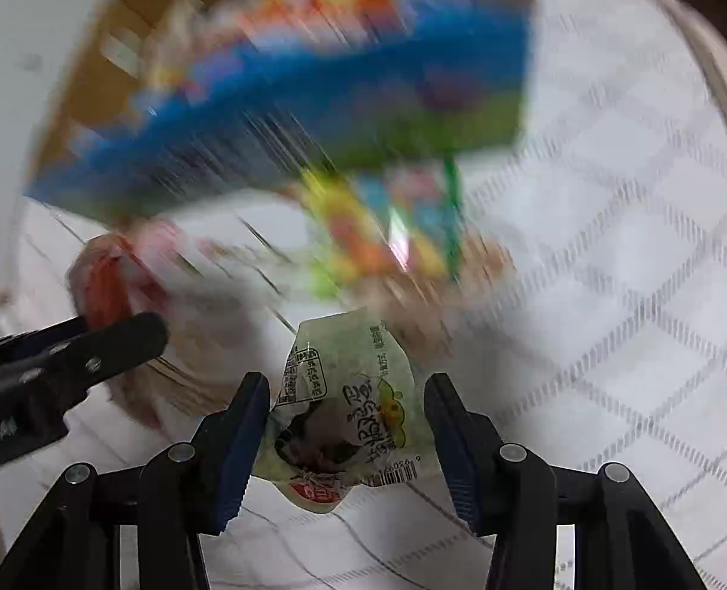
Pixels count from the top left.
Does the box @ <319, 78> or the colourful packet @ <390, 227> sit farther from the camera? The colourful packet
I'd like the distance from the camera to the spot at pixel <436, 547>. 221 millimeters
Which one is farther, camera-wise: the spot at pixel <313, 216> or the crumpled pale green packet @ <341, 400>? The spot at pixel <313, 216>
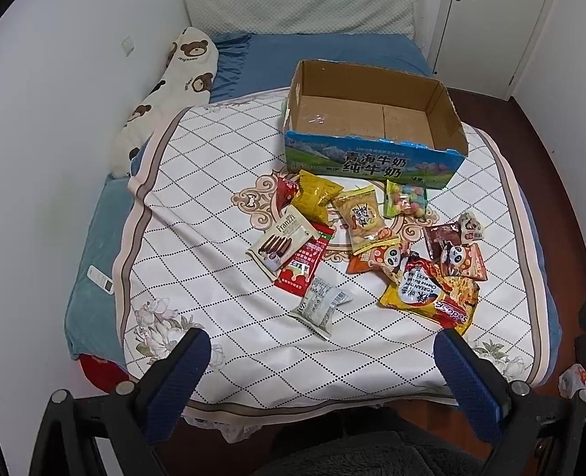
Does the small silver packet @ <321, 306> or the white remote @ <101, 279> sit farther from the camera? The white remote
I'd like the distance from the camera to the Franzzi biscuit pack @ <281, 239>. 454 millimeters
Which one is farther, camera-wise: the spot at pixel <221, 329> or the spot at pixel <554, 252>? The spot at pixel <554, 252>
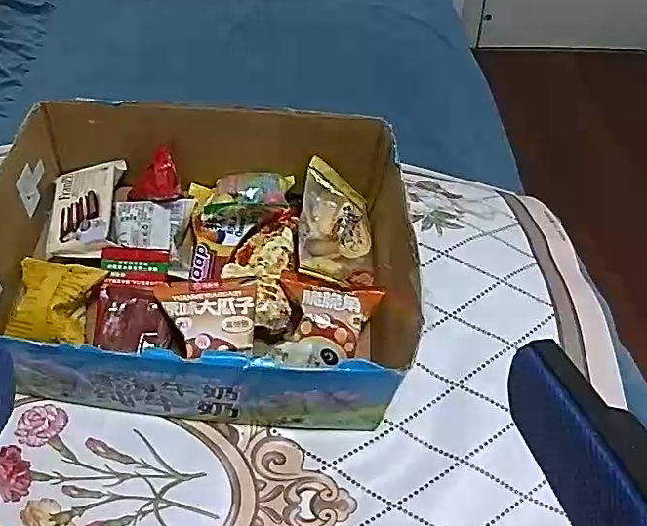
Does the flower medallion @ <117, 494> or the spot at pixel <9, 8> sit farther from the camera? The spot at pixel <9, 8>
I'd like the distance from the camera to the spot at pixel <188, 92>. 1278 millimeters
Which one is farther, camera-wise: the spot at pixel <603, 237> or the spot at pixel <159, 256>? The spot at pixel <603, 237>
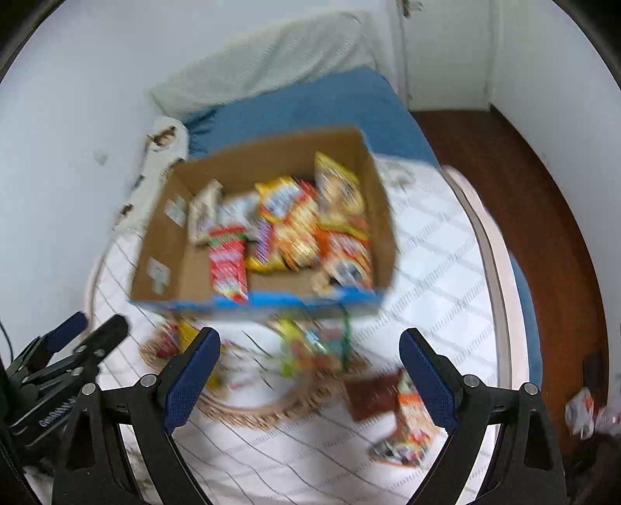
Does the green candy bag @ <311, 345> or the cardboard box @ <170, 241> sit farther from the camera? The cardboard box
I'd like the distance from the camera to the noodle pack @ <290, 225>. 348 millimeters
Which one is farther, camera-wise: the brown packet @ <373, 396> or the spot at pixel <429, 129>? The spot at pixel <429, 129>
